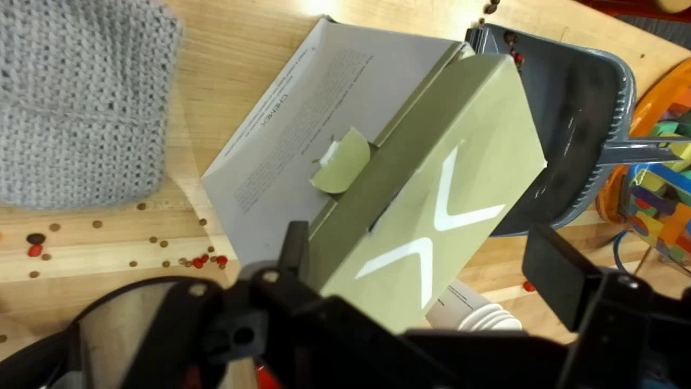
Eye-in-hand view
What's the camera depth reading for the dustpan @ (572, 134)? Round it.
=> ~51 centimetres
Please determine whether the spot at (316, 138) is closer to the camera than the spot at (577, 158).
=> yes
Estimate how far from the lens the knitted cloth @ (86, 108) is. Round it.
=> ~23 centimetres
Based on this photo, what's the distance between the knitted cloth @ (86, 108) and the spot at (420, 61)? Round it.
=> ~19 centimetres
What is the distance between the camera and the spot at (614, 231)? Round it.
=> ~74 centimetres
Looking at this photo, is the spot at (468, 26) farther from the camera than the spot at (53, 333)?
=> yes
how far the dustpan @ (572, 134) from the spot at (53, 333)
Round it.
=> ~59 centimetres
What is the distance between the camera and the spot at (420, 61)? Round it.
=> ~20 centimetres
